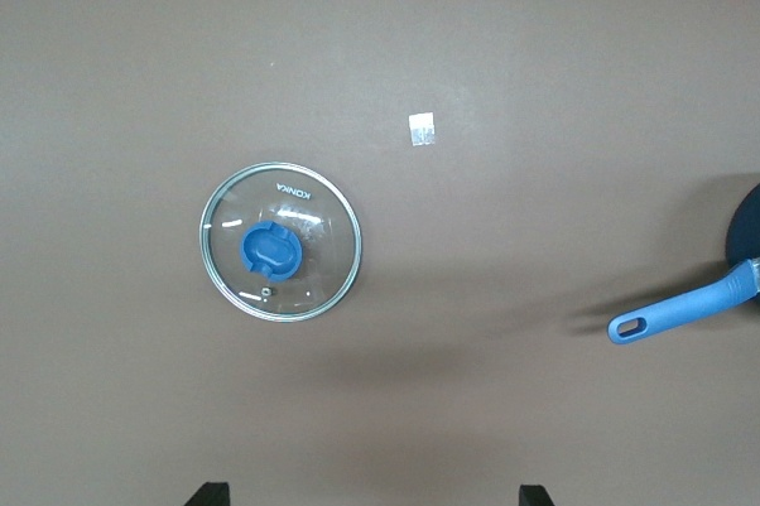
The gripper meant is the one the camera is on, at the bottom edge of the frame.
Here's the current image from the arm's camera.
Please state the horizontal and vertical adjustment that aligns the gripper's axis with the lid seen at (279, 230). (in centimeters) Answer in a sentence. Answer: The alignment correction needed for the lid seen at (279, 230) in the gripper's own frame is 11.5 cm left and 11.1 cm up.
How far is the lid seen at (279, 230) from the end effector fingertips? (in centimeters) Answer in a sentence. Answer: Right now, the lid seen at (279, 230) is 36.1 cm from the gripper tips.
